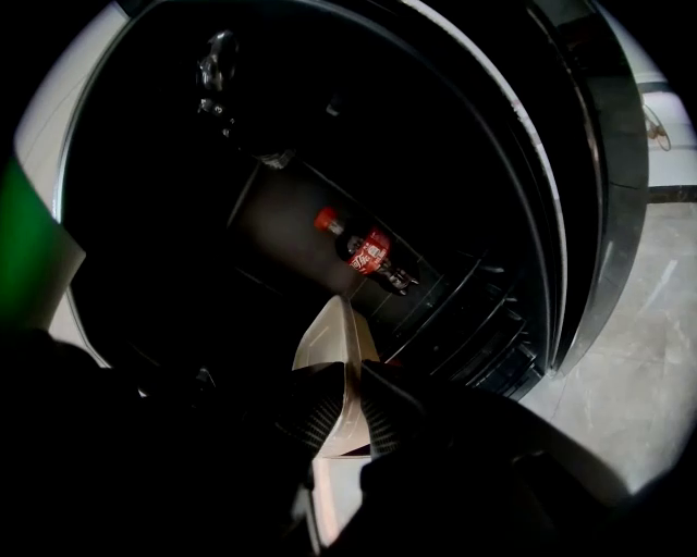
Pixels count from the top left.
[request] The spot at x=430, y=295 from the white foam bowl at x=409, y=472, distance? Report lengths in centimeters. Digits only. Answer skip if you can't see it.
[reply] skip
[request] The spot at x=254, y=239: less than 20 centimeters from camera?
[reply] no
[request] Point to a cola bottle, then give the depth in centimeters. Answer skip if you can't see it.
[reply] x=365, y=249, 19.4 centimeters
[request] depth from camera for the spot at x=366, y=265
Report lengths in centimeters. Digits only.
[reply] 20.4
